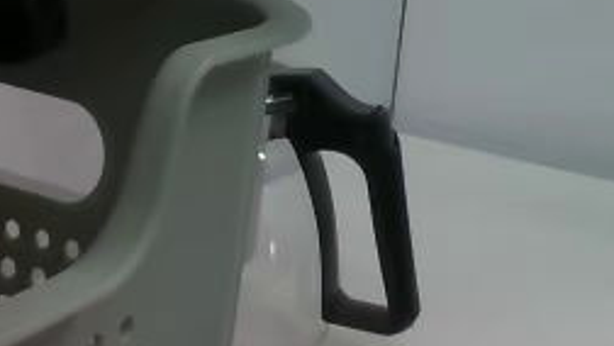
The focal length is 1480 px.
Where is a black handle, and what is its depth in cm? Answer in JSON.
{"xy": [327, 120], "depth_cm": 58.7}
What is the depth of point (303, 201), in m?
0.633
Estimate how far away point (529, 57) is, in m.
0.978
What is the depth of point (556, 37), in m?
0.971
